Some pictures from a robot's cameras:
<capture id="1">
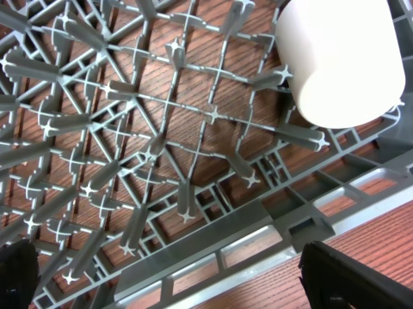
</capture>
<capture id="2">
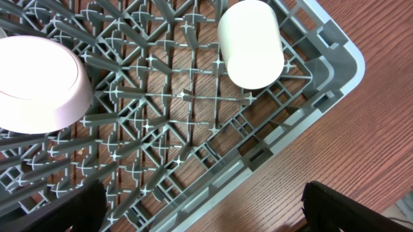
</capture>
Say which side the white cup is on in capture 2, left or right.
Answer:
left
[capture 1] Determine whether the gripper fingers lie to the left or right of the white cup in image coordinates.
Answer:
left
